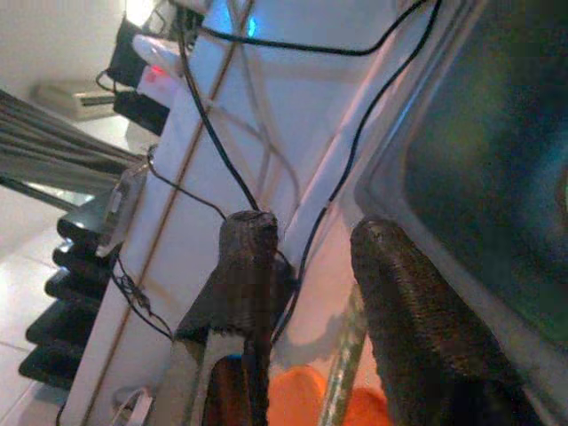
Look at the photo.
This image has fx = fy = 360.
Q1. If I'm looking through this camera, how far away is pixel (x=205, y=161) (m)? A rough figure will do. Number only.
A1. 0.45

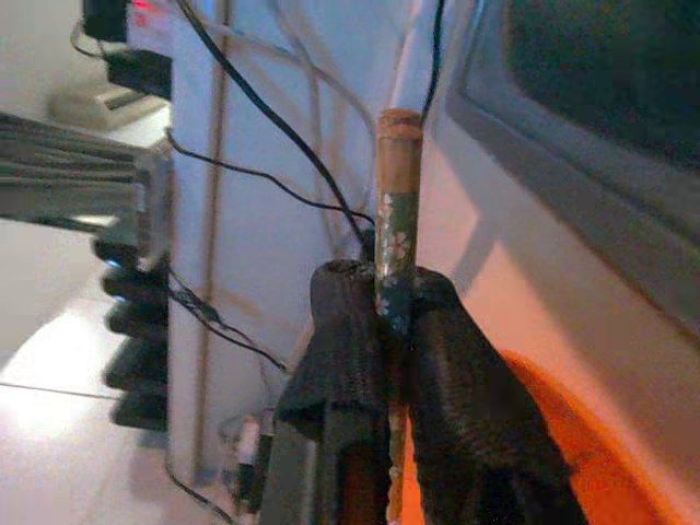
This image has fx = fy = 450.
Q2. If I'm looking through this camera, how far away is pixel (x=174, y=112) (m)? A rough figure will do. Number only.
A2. 0.40

